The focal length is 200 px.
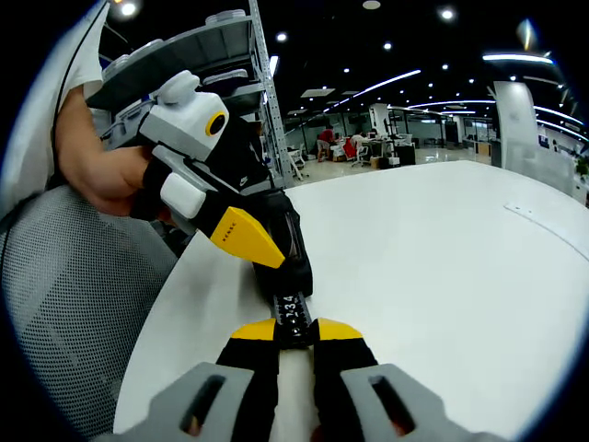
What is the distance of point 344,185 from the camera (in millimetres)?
486

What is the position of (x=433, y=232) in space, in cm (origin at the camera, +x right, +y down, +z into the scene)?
(17.3, 0.7, 20.4)

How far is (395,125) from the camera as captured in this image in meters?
4.782

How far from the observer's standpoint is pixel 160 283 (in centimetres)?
22.5

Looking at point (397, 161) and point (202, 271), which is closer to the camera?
point (202, 271)

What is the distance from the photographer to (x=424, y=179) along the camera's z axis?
0.428 m

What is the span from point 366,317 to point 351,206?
9.38 inches

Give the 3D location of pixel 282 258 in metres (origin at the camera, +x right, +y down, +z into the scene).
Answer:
(-0.011, 0.023, 0.137)

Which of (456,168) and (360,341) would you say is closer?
(360,341)

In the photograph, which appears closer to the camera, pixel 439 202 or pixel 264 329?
pixel 264 329

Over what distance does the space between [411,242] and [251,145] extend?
1.035 m

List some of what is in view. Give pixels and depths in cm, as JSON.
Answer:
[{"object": "case", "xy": [286, 244], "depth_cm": 14.4}, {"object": "printed blade", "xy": [292, 314], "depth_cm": 12.4}]

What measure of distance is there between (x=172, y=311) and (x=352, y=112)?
22.759 feet

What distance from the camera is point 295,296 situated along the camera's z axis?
0.477 ft

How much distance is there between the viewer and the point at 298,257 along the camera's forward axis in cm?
14.5

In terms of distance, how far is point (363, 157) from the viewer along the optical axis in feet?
15.780

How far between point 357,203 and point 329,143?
19.718ft

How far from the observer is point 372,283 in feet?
0.521
